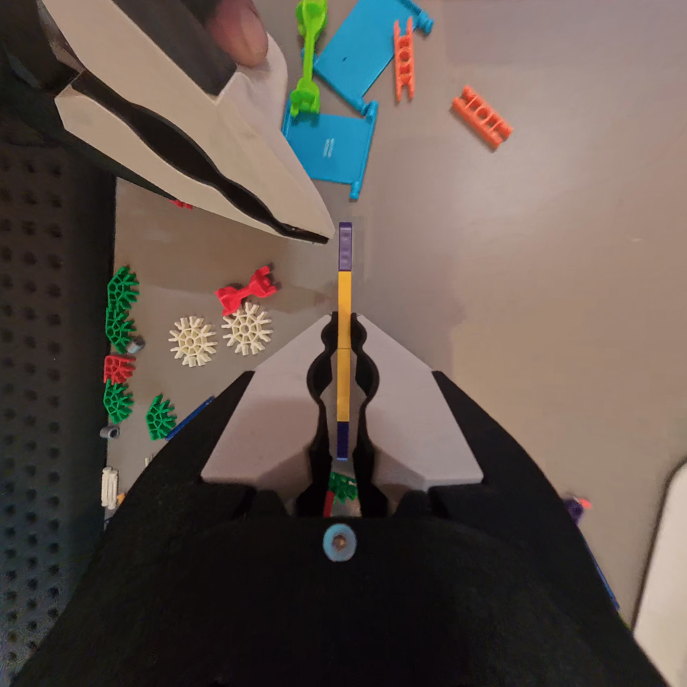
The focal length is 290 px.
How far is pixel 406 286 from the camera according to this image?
188 mm

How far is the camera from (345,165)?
0.185 meters

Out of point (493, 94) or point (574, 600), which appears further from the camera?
point (493, 94)

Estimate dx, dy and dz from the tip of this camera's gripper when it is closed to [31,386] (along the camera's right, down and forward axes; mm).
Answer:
(-251, 49, 79)

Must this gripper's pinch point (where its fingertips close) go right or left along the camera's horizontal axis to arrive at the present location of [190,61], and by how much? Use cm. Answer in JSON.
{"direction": "left", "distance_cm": 4.0}

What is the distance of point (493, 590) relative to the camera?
0.044m

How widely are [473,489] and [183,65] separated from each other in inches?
4.97

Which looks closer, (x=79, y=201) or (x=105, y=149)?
(x=105, y=149)

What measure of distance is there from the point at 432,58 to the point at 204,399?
272 millimetres

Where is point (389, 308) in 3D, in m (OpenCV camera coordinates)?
(0.030, -0.023, 0.192)

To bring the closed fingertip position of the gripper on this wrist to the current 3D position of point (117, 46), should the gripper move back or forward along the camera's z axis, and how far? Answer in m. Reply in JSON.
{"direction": "back", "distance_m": 0.077}

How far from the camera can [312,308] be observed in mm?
202

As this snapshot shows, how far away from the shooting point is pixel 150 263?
0.223 m

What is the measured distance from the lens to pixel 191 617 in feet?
0.135

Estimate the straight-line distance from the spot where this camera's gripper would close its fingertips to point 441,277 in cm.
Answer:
7.4

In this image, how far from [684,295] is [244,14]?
0.795 ft

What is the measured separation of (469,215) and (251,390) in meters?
0.166

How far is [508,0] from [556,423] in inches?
9.61

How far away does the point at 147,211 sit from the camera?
0.717ft

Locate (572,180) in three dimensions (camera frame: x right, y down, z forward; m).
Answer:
(0.130, -0.092, 0.163)

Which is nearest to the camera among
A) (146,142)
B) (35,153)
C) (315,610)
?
(315,610)

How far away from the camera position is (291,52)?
0.610 ft

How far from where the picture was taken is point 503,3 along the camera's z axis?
160 millimetres

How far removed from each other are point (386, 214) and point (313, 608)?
0.191 m

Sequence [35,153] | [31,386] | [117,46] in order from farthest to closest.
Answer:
[31,386] > [35,153] > [117,46]

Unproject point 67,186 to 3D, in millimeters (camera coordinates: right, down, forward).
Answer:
(-198, -113, 207)

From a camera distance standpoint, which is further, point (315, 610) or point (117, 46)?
point (117, 46)
